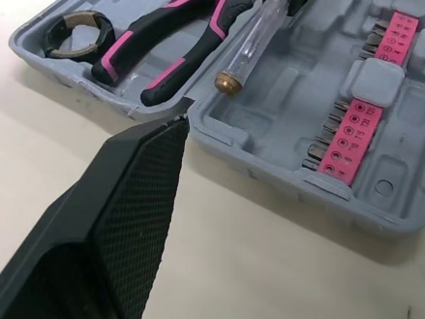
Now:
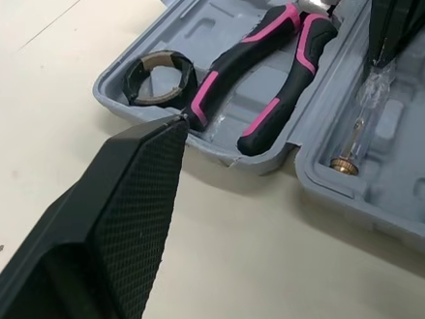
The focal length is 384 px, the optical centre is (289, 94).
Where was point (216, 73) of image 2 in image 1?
[131, 32]
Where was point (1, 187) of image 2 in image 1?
out of view
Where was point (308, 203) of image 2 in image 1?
[200, 153]
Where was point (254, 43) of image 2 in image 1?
[172, 8]
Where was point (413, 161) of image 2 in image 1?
[299, 121]
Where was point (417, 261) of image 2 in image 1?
[286, 204]
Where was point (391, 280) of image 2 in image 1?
[259, 219]
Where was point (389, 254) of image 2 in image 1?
[263, 198]
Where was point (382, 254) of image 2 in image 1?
[257, 198]
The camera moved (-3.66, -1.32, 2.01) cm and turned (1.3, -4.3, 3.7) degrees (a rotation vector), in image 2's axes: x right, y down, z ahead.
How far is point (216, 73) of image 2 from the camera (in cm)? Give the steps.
Same point in image 1: (131, 32)
Lens distortion: small
Corrected for the turn = (131, 32) rotated by (-1.3, 4.3, -3.7) degrees = (161, 52)
Parallax in x = 161 − 216 = -55 px
Pixels from centre = 161 − 289 = -128 px
Depth = (focal length × move right − pixels from centre × move ahead) / parallax = (384 × (-3.66) − (-128) × 2.01) / (-55) = (-1405.44 − (-257.28)) / (-55) = -1148.16 / (-55) = 20.9 cm
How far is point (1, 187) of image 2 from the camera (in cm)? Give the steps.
Same point in image 1: out of view, so can't triangulate
Depth by eye ≈ 19.3 cm
